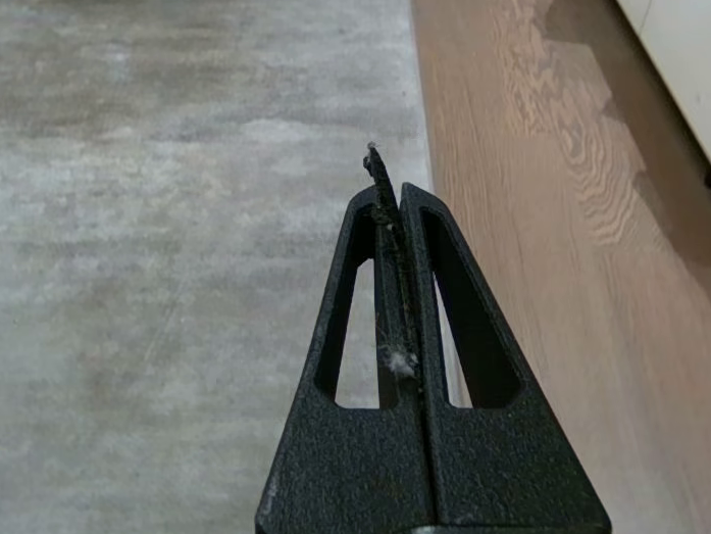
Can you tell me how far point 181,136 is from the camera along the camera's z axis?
4.475 ft

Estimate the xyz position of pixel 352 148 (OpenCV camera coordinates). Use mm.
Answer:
(-8, -235, 1313)

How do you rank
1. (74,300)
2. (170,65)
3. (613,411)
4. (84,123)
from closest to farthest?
(613,411) < (74,300) < (84,123) < (170,65)

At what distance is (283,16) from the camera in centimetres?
168.1

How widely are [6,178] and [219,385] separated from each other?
0.665 meters

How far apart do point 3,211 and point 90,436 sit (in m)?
0.527

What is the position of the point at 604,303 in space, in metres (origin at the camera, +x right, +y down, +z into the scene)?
(0.405, 0.060, 1.096)

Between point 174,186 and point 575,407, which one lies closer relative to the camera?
point 575,407

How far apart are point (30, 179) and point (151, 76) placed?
15.41 inches

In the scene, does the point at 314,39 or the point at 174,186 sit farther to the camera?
the point at 314,39

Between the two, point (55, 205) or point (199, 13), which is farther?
point (199, 13)

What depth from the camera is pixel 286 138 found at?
1.361m

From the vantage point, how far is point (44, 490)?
0.885m

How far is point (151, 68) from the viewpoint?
1.526 metres

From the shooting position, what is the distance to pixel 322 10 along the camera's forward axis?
169.7 centimetres

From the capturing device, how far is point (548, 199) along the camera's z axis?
1254mm

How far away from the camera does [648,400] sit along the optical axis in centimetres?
98.2

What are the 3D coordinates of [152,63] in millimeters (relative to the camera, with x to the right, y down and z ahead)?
(-483, -481, 1539)

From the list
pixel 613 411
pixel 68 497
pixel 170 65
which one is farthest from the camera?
pixel 170 65

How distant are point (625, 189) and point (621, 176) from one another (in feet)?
0.118

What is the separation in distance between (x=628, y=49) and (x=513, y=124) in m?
0.437

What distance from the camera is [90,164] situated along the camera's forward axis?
4.283 ft

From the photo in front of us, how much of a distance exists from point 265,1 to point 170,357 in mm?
1104
